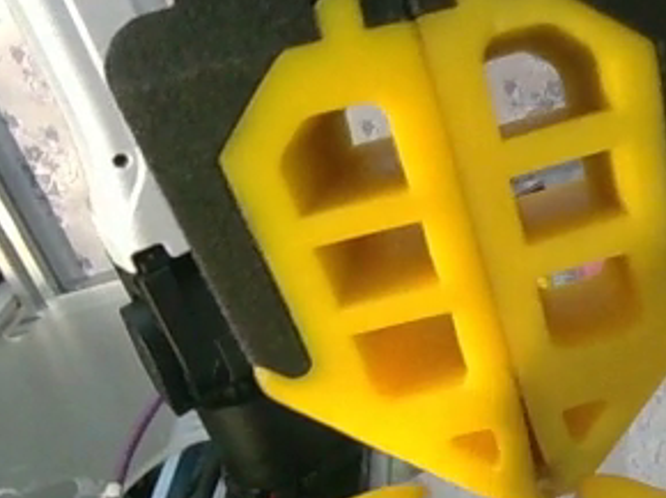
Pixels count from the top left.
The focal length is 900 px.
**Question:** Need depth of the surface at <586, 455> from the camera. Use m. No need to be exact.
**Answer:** 0.09 m.

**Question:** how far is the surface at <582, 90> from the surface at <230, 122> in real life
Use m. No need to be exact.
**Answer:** approx 0.03 m

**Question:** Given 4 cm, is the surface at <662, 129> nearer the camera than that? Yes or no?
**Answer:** no

